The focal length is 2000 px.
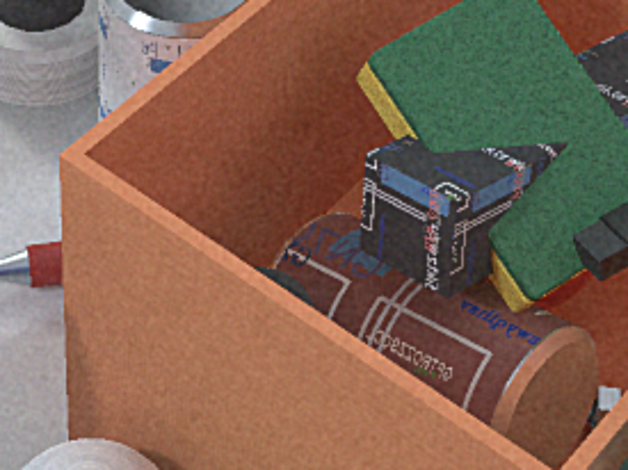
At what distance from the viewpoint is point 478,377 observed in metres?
0.720

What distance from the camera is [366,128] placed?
85.8cm

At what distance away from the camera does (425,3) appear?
0.837 m

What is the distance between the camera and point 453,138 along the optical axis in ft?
2.375

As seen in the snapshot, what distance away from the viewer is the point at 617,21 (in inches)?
34.88

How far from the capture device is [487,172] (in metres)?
0.711
